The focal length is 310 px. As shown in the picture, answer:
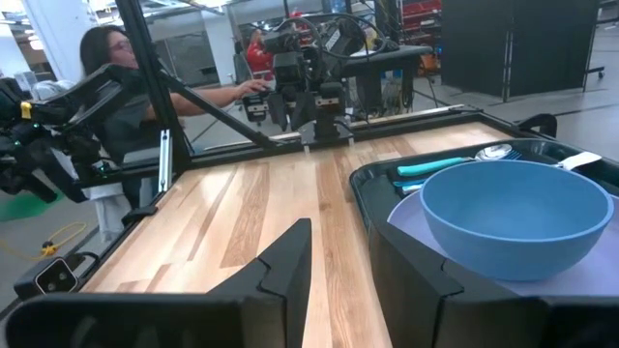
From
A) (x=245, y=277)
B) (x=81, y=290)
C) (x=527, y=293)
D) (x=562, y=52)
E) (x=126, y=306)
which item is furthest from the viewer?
(x=562, y=52)

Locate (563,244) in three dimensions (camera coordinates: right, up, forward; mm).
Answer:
(179, -48, 221)

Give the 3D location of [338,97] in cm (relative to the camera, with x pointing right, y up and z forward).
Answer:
(4.9, 14.4, 57.1)

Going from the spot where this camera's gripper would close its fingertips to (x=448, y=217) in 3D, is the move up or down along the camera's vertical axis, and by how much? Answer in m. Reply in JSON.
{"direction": "down", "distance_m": 0.027}

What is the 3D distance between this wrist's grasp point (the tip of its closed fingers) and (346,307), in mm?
223

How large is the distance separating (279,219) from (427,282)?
424 millimetres

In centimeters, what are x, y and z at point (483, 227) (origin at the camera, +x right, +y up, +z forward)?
(19.1, -5.7, 34.6)

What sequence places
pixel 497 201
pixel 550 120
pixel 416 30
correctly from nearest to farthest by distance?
1. pixel 497 201
2. pixel 550 120
3. pixel 416 30

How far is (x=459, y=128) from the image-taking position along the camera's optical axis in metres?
0.73

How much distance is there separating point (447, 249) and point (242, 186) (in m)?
0.42

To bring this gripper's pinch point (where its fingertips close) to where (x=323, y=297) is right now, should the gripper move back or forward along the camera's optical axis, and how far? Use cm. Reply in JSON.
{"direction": "forward", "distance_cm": 21.1}

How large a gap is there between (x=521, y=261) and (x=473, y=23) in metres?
4.63

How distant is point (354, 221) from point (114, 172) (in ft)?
2.14

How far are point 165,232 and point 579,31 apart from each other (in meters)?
4.81

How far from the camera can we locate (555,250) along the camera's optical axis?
227 millimetres

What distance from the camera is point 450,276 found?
0.214ft

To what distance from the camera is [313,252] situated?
390mm

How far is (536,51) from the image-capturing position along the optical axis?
364.7 centimetres

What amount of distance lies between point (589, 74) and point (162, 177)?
5647 mm

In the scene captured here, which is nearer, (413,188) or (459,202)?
(459,202)

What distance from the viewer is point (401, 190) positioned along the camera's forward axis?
19.13 inches

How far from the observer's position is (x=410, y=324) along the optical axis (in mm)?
73

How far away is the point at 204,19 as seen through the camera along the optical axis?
395.8cm

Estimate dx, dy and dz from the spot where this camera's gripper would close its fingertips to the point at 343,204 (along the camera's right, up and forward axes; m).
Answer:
(0.040, -0.025, 0.379)

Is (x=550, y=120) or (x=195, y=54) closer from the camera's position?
(x=550, y=120)

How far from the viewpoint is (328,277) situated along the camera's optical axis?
1.136ft

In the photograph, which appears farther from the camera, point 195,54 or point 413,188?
point 195,54
